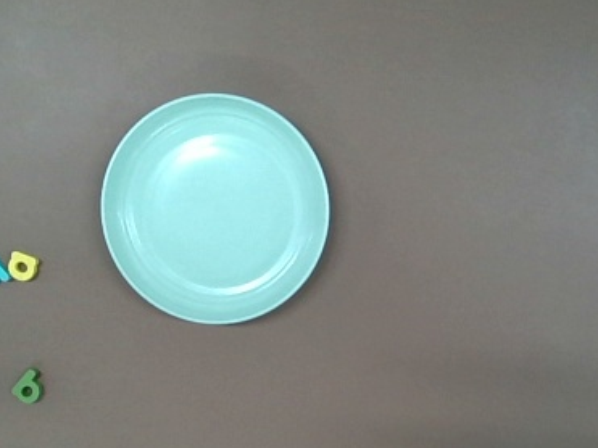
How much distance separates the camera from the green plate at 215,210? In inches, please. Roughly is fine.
22 in
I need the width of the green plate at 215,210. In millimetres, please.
199 mm
